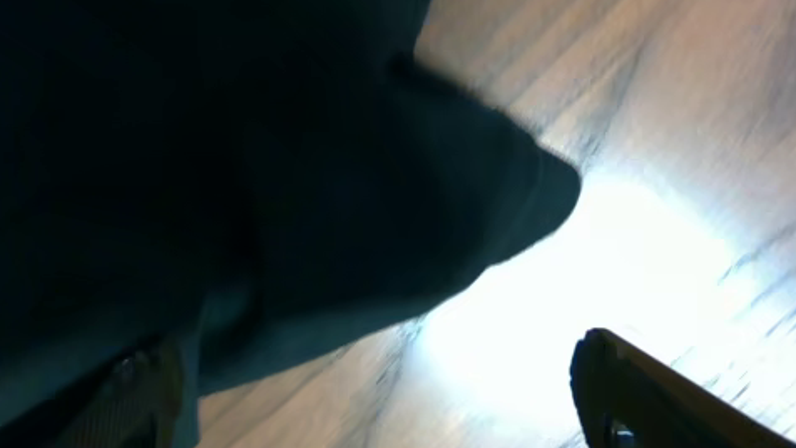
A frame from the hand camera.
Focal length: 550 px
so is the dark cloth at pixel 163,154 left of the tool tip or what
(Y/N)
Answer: Y
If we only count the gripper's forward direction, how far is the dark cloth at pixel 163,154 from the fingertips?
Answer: 50 mm
